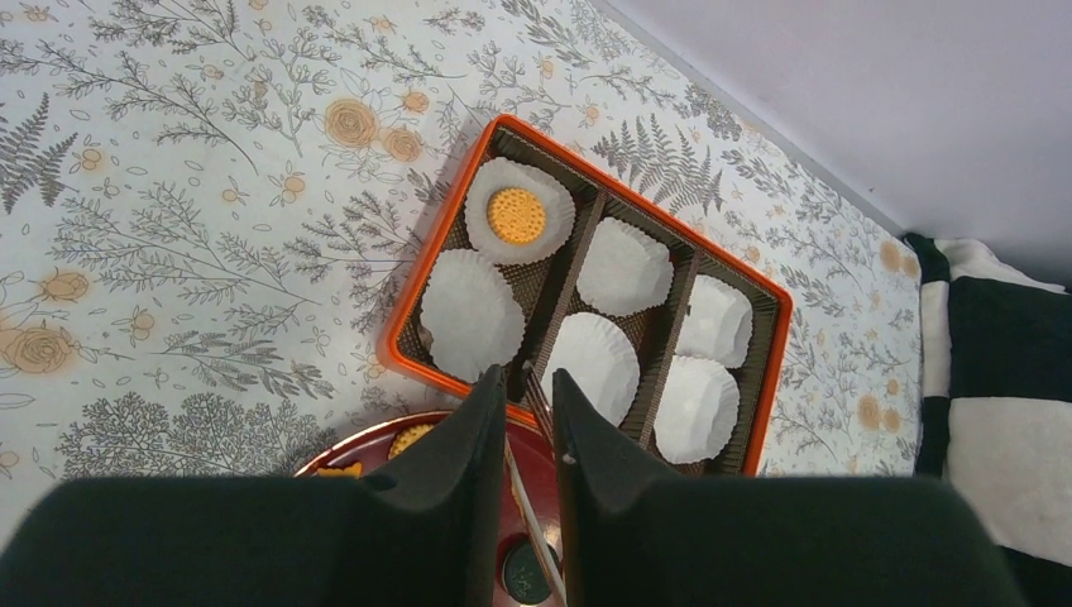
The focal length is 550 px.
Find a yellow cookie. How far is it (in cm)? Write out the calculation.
Position in the image: (515, 208)
Endpoints: (488, 216), (545, 216)
Apparent size = 545 - 488 = 57 px
Actual size ≈ 4.8 cm
Distance from the camera = focal length * actual size / apparent size = 550 * 4.8 / 57 = 46.3 cm
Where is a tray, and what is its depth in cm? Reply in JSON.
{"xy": [541, 281], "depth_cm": 44.4}
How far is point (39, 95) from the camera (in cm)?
33.2
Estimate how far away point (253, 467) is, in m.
0.350
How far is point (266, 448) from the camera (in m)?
0.354
